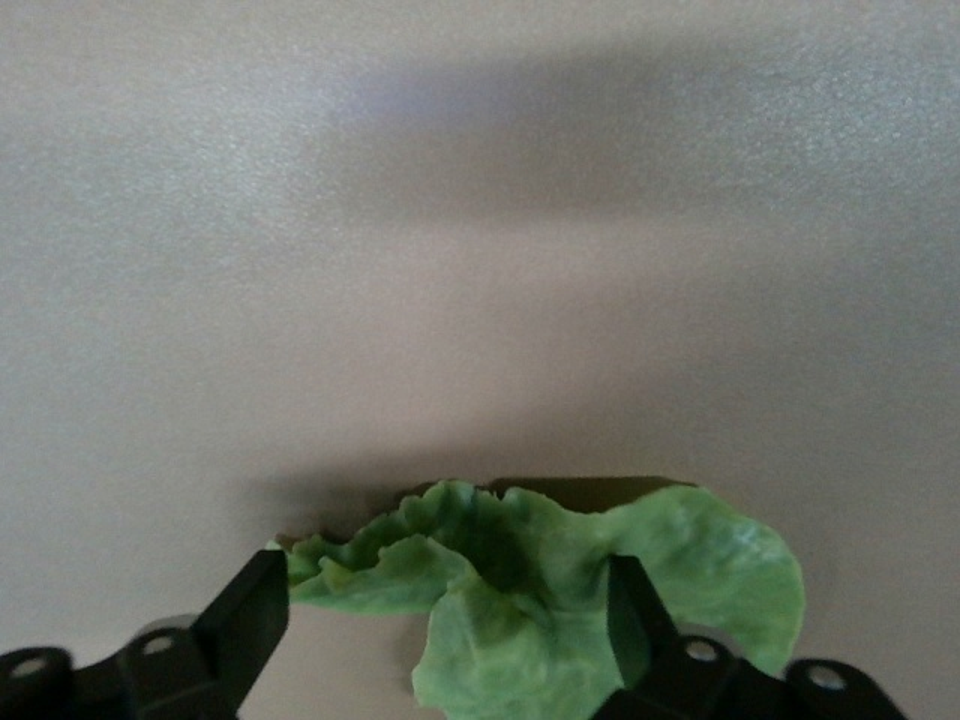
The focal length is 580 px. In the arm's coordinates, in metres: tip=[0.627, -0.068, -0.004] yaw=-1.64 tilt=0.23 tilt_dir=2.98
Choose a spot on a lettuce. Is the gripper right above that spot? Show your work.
Lettuce: at (527, 593)
Going straight down, the gripper lands at: (448, 586)
Error right in the image ≈ 0.022 m
Error up in the image ≈ 0.008 m
Image right, in the arm's axes = (cos(yaw), sin(yaw)) = (cos(-1.64), sin(-1.64)) = (-0.069, -0.998)
Image up, in the arm's axes = (-sin(yaw), cos(yaw)) = (0.998, -0.069)
Move = error right × image right + error up × image up = 0.022 × (-0.069, -0.998) + 0.008 × (0.998, -0.069) = (0.006, -0.023) m
New position = tip + move = (0.627, -0.068) + (0.006, -0.023) = (0.633, -0.091) m
Distance to move = √(0.006² + (-0.023)²) = 0.024 m
Lined up (within 0.02 m)? 0.024 ≥ 0.02, so no
